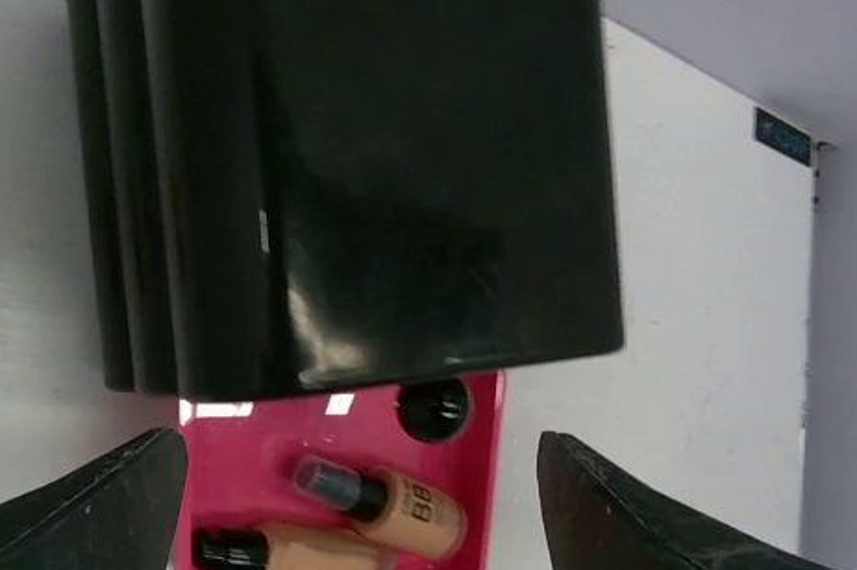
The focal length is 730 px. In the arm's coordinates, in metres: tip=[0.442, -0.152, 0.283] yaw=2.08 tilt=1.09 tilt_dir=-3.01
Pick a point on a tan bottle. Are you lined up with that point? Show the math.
Tan bottle: at (398, 509)
Going straight down, the gripper lands at: (76, 432)
Gap right in the image ≈ 0.128 m
Gap up in the image ≈ -0.036 m
Image right, in the arm's axes = (cos(yaw), sin(yaw)) = (cos(2.08), sin(2.08)) = (-0.487, 0.873)
Image up, in the arm's axes = (-sin(yaw), cos(yaw)) = (-0.873, -0.487)
Move = gap right × image right + gap up × image up = 0.128 × (-0.487, 0.873) + (-0.036) × (-0.873, -0.487) = (-0.031, 0.129) m
Goal = tip + move = (0.442, -0.152) + (-0.031, 0.129) = (0.411, -0.023) m
Length of the move = √((-0.031)² + 0.129²) = 0.133 m
Lined up (within 0.02 m)? 0.133 ≥ 0.02, so no
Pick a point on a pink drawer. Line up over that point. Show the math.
Pink drawer: at (485, 469)
Going straight down, the gripper lands at: (76, 432)
Gap right in the image ≈ 0.185 m
Gap up in the image ≈ -0.018 m
Image right, in the arm's axes = (cos(yaw), sin(yaw)) = (cos(2.08), sin(2.08)) = (-0.487, 0.873)
Image up, in the arm's axes = (-sin(yaw), cos(yaw)) = (-0.873, -0.487)
Move = gap right × image right + gap up × image up = 0.185 × (-0.487, 0.873) + (-0.018) × (-0.873, -0.487) = (-0.074, 0.170) m
Goal = tip + move = (0.442, -0.152) + (-0.074, 0.170) = (0.368, 0.018) m
Length of the move = √((-0.074)² + 0.170²) = 0.185 m
Lined up before moving (within 0.02 m)? 0.185 ≥ 0.02, so no
